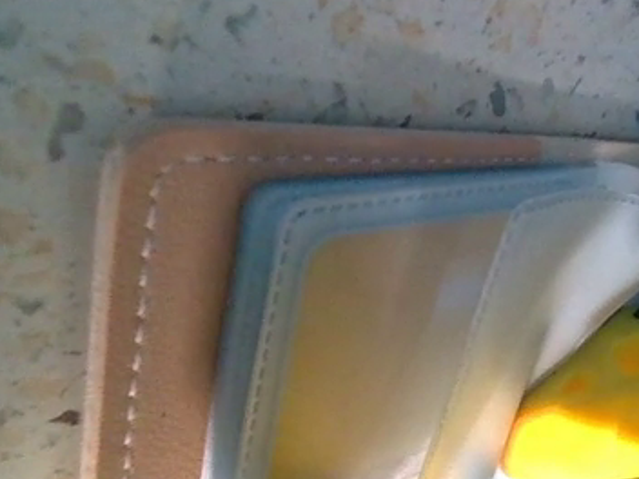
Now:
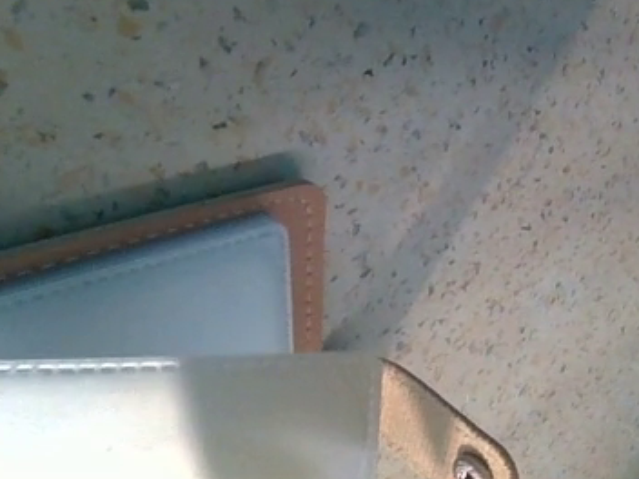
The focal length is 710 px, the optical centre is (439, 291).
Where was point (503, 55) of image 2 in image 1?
out of view
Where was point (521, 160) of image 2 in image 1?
out of view
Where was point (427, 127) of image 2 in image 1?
out of view
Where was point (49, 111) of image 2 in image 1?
out of view
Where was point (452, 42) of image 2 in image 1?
out of view
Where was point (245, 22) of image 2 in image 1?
out of view
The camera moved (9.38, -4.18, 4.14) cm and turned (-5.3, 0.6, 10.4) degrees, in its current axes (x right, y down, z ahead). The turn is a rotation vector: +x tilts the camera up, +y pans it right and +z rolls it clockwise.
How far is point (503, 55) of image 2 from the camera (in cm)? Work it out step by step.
Same point in image 1: out of view, so can't triangulate
Depth ≈ 16.3 cm
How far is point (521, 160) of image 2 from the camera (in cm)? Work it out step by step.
Same point in image 1: out of view, so can't triangulate
Depth ≈ 18.7 cm
